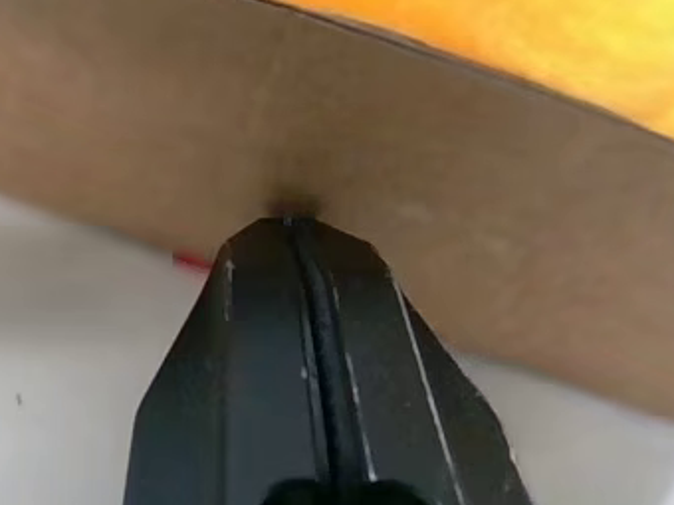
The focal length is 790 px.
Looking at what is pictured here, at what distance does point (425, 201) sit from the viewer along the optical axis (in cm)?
8.9

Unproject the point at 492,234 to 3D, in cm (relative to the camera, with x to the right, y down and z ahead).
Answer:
(1.8, -0.2, 9.3)

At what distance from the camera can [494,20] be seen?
0.289ft

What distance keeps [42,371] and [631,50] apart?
82 mm

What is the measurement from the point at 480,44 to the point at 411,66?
0.021 meters

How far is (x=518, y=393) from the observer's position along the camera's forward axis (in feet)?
0.434

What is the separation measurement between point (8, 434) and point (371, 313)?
0.056 m

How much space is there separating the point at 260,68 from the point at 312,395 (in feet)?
0.100

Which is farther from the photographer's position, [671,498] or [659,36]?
[671,498]

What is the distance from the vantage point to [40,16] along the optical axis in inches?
2.74

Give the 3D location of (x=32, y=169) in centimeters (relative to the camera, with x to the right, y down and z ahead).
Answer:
(-4.1, -1.1, 10.1)

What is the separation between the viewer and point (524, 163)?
0.080 meters

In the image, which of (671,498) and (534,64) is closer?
(534,64)

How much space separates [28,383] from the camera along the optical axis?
0.335 ft

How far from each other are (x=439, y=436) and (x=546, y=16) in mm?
49

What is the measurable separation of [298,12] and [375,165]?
0.90 inches

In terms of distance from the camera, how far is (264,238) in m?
0.078

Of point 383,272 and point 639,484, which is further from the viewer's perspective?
point 639,484

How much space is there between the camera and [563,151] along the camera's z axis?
78mm

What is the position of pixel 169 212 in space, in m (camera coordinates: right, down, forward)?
(-0.022, -0.005, 0.103)

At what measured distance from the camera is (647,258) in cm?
9.3
